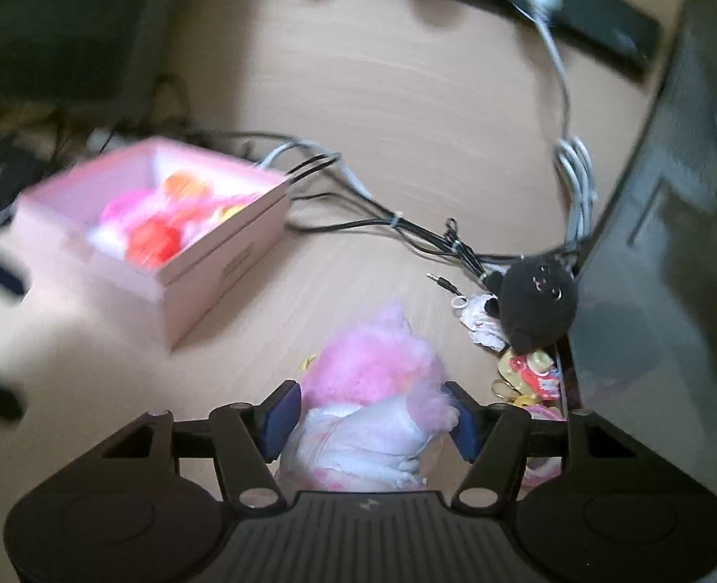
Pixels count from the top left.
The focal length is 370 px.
The black plush seen at (538,305) lies at roughly 24.5 cm from the camera.
The distance of the pink plush doll seen at (374,362) from the black plush seen at (538,305) is about 17.0 cm.
Looking at the spot at pixel (419,31) and the computer case seen at (673,263), what sits nearer the lens is the computer case seen at (673,263).
